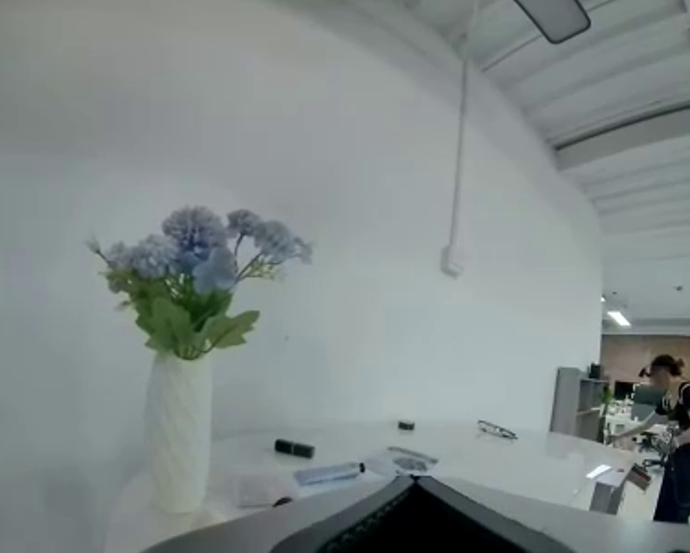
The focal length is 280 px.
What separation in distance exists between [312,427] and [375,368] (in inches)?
9.48

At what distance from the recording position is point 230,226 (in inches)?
11.18

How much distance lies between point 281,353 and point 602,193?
9.005 feet

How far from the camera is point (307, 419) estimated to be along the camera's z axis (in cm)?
65.5

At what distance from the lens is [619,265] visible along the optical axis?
250.1cm

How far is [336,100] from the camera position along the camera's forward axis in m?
0.889

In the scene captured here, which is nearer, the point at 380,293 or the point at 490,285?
the point at 380,293

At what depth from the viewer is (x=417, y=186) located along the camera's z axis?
965mm

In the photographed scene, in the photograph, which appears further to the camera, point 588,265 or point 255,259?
point 588,265

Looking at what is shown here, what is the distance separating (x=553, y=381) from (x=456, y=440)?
106.3 centimetres

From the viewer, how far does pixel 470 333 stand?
0.956 m

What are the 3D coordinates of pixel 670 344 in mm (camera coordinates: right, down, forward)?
(5171, 784, 2461)

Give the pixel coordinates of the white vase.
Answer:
(177, 428)

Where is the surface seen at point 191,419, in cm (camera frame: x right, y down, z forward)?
(-16.7, 13.9, 25.7)

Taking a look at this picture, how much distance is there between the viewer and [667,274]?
218.7 cm

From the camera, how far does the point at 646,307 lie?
2.971 m

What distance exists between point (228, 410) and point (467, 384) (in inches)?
31.53

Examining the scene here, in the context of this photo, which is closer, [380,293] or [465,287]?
[380,293]
